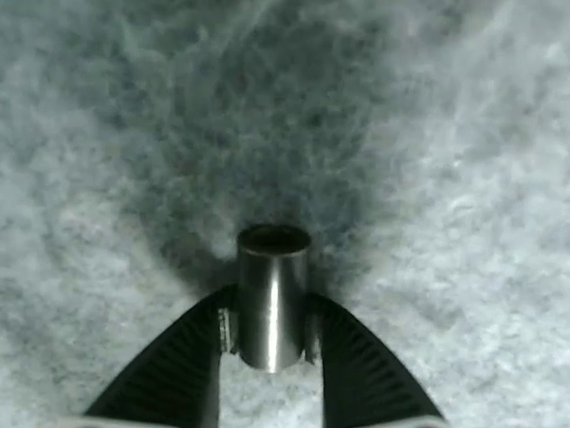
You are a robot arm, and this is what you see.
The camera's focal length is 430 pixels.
Need depth of the metal sleeve near x=272, y=295 from the camera.
Answer:
0.098 m
Point x=141, y=110 closer than 0.05 m to the lens?
Answer:
no
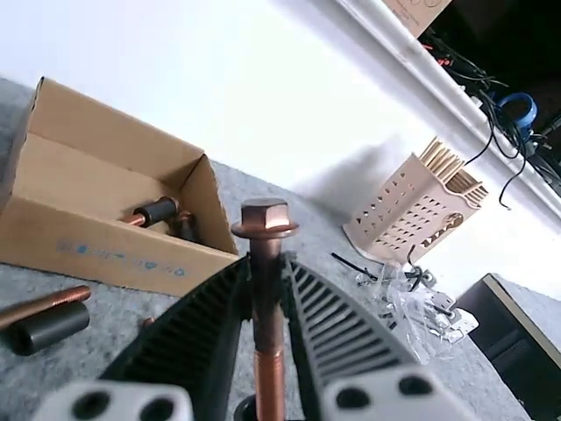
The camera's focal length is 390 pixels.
Need depth of the perforated holder near x=421, y=206 from the camera.
Answer:
0.562 m
Point x=435, y=339 closer than 0.4 m to the lens?
Answer:
no
